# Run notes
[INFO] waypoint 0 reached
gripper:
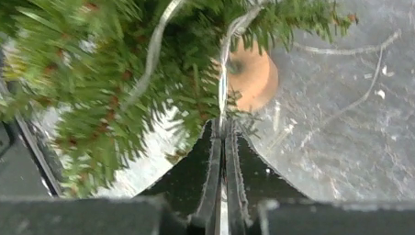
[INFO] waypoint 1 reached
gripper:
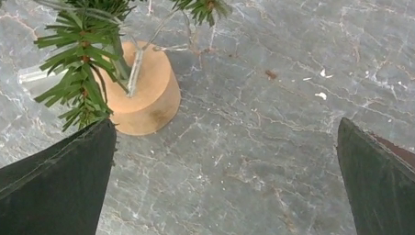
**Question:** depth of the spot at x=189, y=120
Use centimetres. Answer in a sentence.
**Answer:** The camera sees the spot at x=189, y=120 at a depth of 38 cm.

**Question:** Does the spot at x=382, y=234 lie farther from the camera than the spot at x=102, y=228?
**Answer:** no

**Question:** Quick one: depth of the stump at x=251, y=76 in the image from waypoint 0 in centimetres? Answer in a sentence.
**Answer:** The camera is separated from the stump at x=251, y=76 in the image from waypoint 0 by 40 cm.

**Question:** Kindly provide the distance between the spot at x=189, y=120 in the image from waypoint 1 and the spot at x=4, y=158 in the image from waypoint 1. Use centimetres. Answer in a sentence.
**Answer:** The actual distance between the spot at x=189, y=120 in the image from waypoint 1 and the spot at x=4, y=158 in the image from waypoint 1 is close to 18 cm.

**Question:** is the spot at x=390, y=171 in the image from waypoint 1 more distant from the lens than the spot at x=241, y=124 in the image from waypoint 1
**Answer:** no

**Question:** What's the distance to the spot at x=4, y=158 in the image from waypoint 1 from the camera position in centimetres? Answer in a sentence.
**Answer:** The camera sees the spot at x=4, y=158 in the image from waypoint 1 at a depth of 38 cm.

